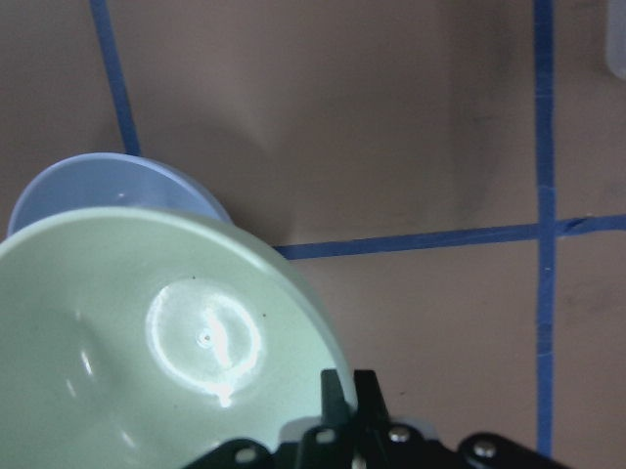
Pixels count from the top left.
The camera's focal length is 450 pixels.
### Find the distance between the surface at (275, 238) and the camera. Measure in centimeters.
Approximately 28.4 centimeters

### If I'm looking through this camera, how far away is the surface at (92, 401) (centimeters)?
Approximately 17.8 centimeters

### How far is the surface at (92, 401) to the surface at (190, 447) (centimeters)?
Approximately 4.3 centimeters

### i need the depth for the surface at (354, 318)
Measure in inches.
Approximately 11.6 inches

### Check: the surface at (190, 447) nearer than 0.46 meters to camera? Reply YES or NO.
YES

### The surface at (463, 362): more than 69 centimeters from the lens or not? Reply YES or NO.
NO

